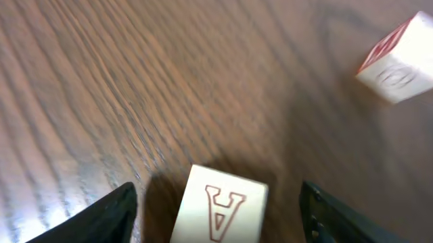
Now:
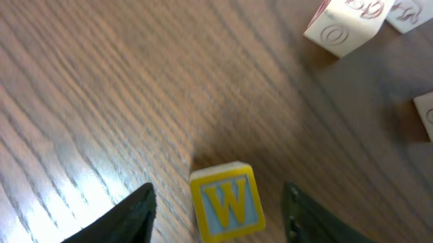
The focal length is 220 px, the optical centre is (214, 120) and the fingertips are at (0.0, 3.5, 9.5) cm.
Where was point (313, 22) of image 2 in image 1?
[370, 65]
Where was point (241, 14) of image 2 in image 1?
[294, 50]
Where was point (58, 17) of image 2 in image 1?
[105, 27]
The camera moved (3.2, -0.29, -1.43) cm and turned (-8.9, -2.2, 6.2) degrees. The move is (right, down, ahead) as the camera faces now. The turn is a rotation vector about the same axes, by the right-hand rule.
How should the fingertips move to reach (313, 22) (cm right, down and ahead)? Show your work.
Same point in image 1: (370, 65)
Lens distortion: small
With the camera's turn undone = (370, 65) rotated by (8.9, 2.2, -6.2) degrees = (384, 6)
Parallax in x = 384 - 313 = 71 px
Pixels from centre = 384 - 214 = 170 px
Depth = (focal length · move right - pixels from centre · move ahead) / parallax = (220 · 3.2 - 170 · (-1.43)) / 71 = (704 - (-243.1)) / 71 = 947.1 / 71 = 13.3 cm
Right of the camera = (x - centre x) · depth / focal length = (313 - 214) · 13.3 / 220 = 6.0 cm
Down from the camera = (y - centre y) · depth / focal length = (22 - 120) · 13.3 / 220 = -5.9 cm
Offset = (right, down, depth) - fingertips = (6.0, -5.9, 13.3) - (0.0, 3.5, 9.5) = (6.0, -9.4, 3.8) cm
Would closing now pinch that exact spot? no
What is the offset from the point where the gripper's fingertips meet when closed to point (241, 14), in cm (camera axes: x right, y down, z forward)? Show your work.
Same point in image 1: (294, 50)
Lens distortion: small
With the camera's turn undone = (294, 50) rotated by (8.9, 2.2, -6.2) degrees = (299, -1)
Parallax in x = 299 - 241 = 58 px
Pixels from centre = 299 - 214 = 85 px
Depth = (focal length · move right - pixels from centre · move ahead) / parallax = (220 · 3.2 - 85 · (-1.43)) / 58 = (704 - (-121.55)) / 58 = 825.55 / 58 = 14.2 cm
Right of the camera = (x - centre x) · depth / focal length = (241 - 214) · 14.2 / 220 = 1.7 cm
Down from the camera = (y - centre y) · depth / focal length = (14 - 120) · 14.2 / 220 = -6.8 cm
Offset = (right, down, depth) - fingertips = (1.7, -6.8, 14.2) - (0.0, 3.5, 9.5) = (1.7, -10.3, 4.7) cm
Would closing now pinch that exact spot? no
